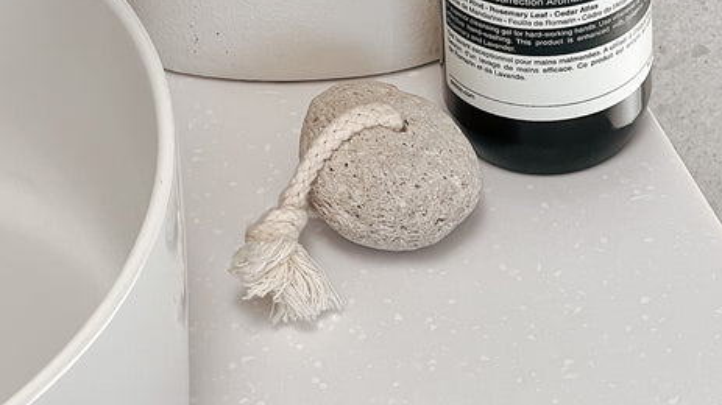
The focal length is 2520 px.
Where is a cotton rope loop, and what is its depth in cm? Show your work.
Pixel: (289, 218)
Edges: (270, 320), (364, 103)
Apparent size = sqrt((364 - 270)^2 + (320 - 103)^2) = 236 px
Physical size ≈ 8.3 cm
Depth = focal length * physical size / apparent size = 2520 * 8.3 / 236 = 88.6 cm
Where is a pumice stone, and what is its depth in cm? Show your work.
Pixel: (359, 192)
Edges: (247, 293), (448, 116)
Apparent size = sqrt((448 - 247)^2 + (293 - 116)^2) = 268 px
Physical size ≈ 9.6 cm
Depth = focal length * physical size / apparent size = 2520 * 9.6 / 268 = 90.3 cm
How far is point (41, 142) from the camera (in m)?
0.862
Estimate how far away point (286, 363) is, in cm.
86.7
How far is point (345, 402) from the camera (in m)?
0.854
